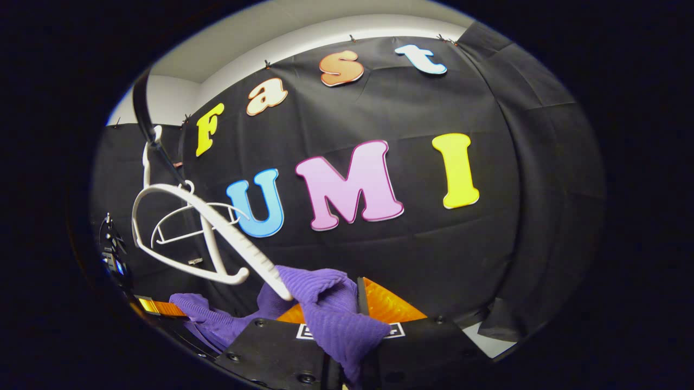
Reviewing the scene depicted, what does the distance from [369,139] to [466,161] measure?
14.50 inches

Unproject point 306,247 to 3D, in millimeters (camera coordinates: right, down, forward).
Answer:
(-169, 217, 652)

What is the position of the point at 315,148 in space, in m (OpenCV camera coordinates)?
(-0.121, -0.214, 0.609)

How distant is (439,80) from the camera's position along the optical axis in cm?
49.8

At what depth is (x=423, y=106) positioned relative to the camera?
20.76 inches

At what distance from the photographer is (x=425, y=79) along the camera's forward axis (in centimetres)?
50.9

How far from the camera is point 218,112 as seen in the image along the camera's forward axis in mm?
677

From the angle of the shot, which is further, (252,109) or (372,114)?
(252,109)

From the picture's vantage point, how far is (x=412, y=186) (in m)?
0.553

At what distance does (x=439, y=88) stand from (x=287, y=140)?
689 millimetres

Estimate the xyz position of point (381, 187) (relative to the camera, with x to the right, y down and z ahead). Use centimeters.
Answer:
(11.1, -4.7, 57.1)

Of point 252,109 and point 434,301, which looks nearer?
point 434,301

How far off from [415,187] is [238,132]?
83.6cm

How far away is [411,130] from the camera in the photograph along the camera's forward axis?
0.541m

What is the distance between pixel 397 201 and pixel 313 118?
0.481m

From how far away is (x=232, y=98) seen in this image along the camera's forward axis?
2.172ft

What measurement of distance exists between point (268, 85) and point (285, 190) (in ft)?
2.107

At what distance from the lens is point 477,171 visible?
19.84 inches

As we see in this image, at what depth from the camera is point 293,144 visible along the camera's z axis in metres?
0.624

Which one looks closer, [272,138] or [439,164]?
[439,164]

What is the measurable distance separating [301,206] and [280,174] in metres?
0.169
